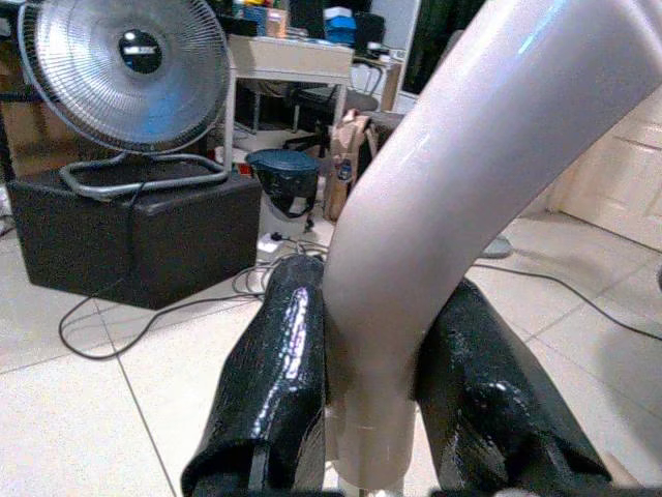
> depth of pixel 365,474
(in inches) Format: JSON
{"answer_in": 3.7}
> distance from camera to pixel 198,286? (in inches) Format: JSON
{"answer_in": 44.3}
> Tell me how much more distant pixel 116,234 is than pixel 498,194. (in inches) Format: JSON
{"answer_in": 35.0}
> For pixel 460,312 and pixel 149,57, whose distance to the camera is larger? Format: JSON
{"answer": "pixel 149,57"}
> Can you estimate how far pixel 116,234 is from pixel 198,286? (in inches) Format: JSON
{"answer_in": 10.1}
